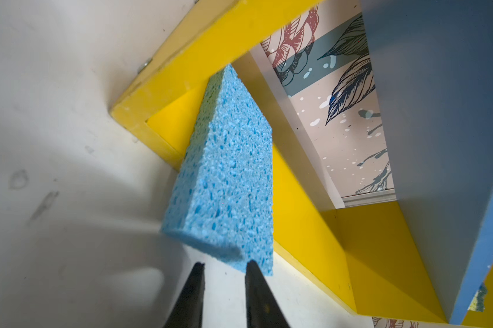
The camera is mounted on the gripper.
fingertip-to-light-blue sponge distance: 1 in.
